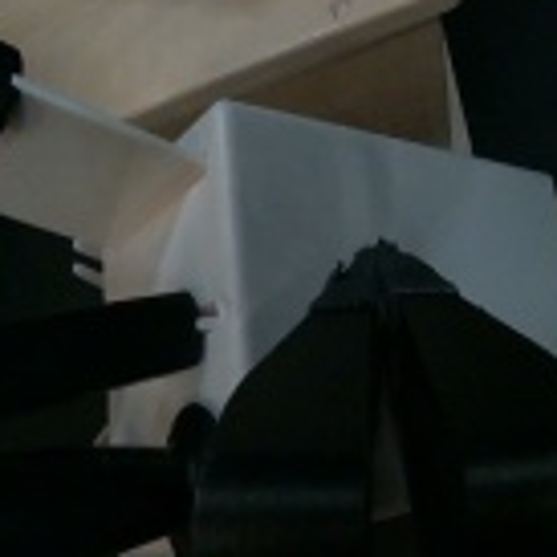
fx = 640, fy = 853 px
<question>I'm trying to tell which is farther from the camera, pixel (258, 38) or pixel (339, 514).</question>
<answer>pixel (258, 38)</answer>
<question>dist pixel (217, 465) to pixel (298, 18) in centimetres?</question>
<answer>11.1</answer>
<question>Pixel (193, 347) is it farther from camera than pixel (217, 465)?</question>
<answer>Yes</answer>
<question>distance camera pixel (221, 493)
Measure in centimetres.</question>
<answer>7.6</answer>
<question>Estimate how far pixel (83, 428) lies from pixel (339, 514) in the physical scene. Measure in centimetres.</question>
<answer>23.0</answer>
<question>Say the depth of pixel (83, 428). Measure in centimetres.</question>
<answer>28.4</answer>
